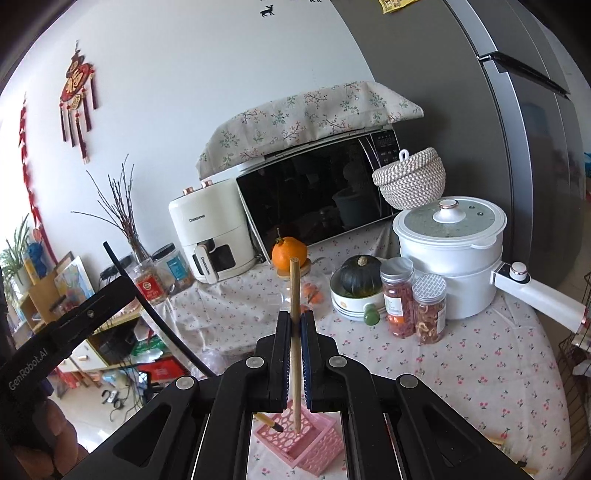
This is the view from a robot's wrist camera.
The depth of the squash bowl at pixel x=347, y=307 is 44.8 centimetres.
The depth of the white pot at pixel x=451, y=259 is 29.5 centimetres.
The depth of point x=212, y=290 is 68.3 centimetres.
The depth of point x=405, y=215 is 42.7 centimetres.
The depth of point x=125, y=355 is 77.4 centimetres.
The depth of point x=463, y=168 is 49.6 centimetres.
